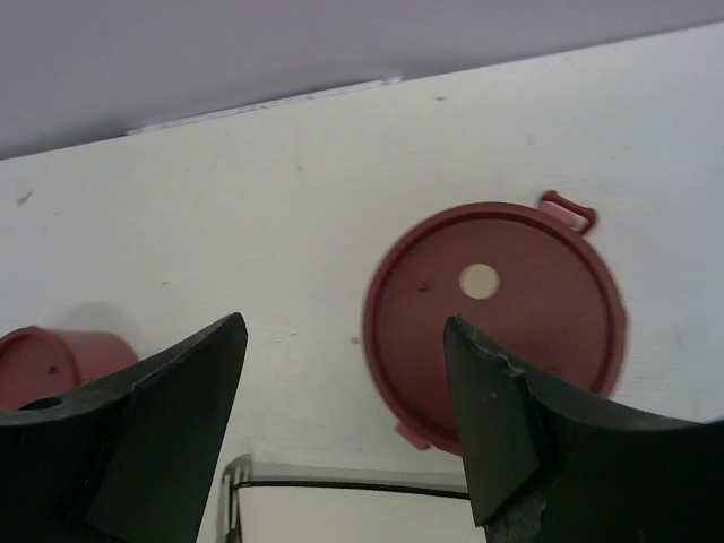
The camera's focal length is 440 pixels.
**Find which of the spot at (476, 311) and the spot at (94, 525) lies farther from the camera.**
The spot at (476, 311)

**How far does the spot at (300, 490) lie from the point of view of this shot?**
Around 330mm

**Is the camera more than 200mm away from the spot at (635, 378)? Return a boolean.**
True

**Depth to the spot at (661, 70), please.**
Around 309mm

